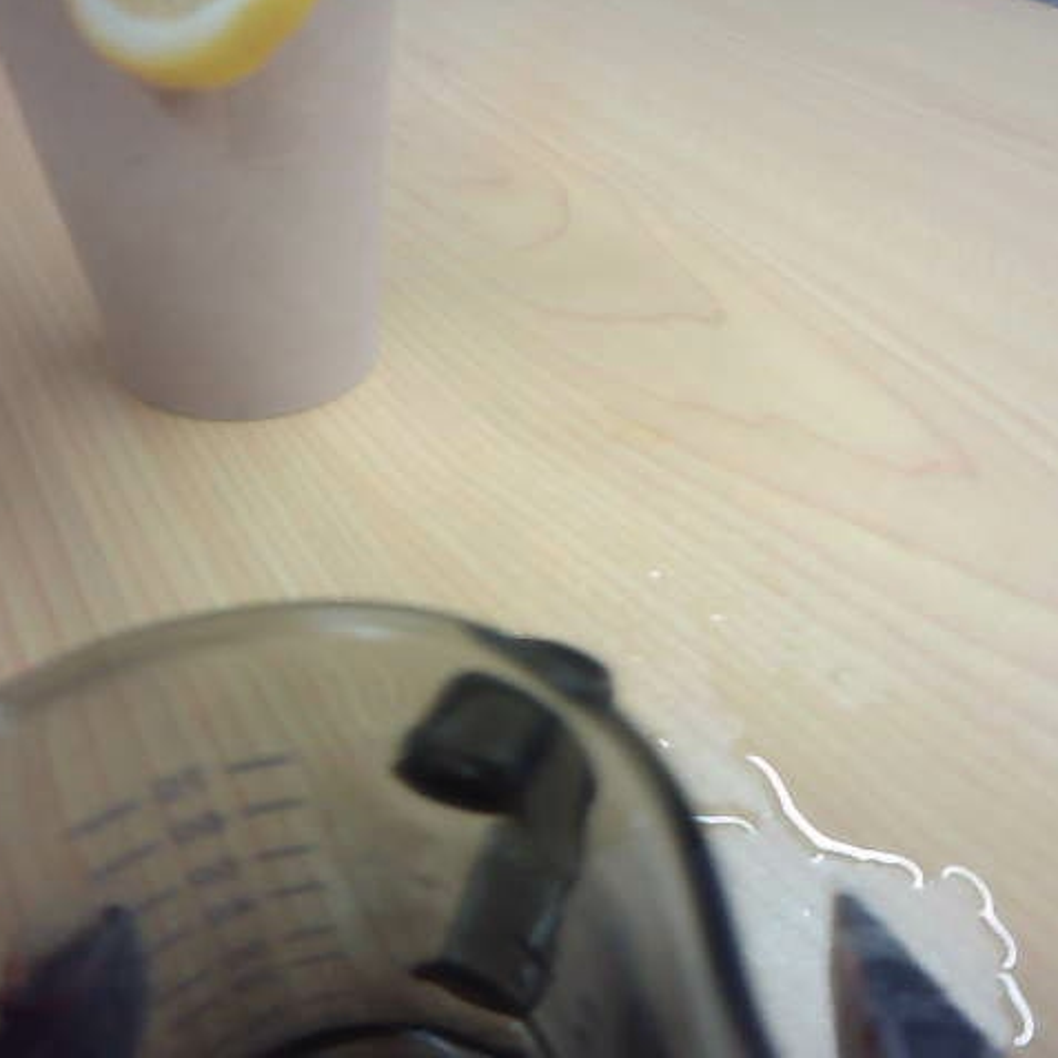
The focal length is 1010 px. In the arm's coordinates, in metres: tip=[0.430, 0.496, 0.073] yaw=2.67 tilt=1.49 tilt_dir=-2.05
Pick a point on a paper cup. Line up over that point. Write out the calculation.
Paper cup: at (238, 216)
Spot straight below the gripper: (477, 1050)
Gap right in the image ≈ -0.053 m
Gap up in the image ≈ 0.109 m
Image right, in the arm's axes = (cos(yaw), sin(yaw)) = (cos(2.67), sin(2.67)) = (-0.891, 0.454)
Image up, in the arm's axes = (-sin(yaw), cos(yaw)) = (-0.454, -0.891)
Move = gap right · image right + gap up · image up = -0.053 · (-0.891, 0.454) + 0.109 · (-0.454, -0.891) = (-0.002, -0.121) m
New position = tip + move = (0.430, 0.496) + (-0.002, -0.121) = (0.428, 0.375) m
Length of the move = √((-0.002)² + (-0.121)²) = 0.121 m
Lined up to begin with (within 0.02 m)? 0.121 ≥ 0.02, so no
